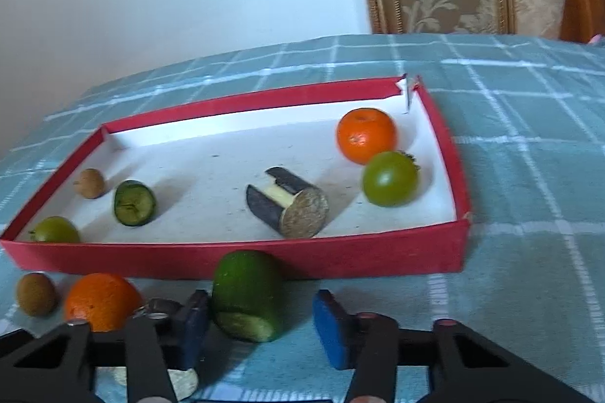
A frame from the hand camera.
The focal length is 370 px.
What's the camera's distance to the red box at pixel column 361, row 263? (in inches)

The camera is 6.4 in from the red box at pixel column 361, row 263.

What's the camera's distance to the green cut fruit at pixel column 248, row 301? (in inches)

The camera is 5.7 in from the green cut fruit at pixel column 248, row 301.

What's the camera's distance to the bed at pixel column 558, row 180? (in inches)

The camera is 7.5 in from the bed at pixel column 558, row 180.

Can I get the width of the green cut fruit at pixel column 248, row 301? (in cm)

Around 3.2 cm, I'd say.

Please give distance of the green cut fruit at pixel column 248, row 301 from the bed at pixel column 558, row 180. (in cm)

Straight line: 22.2 cm.

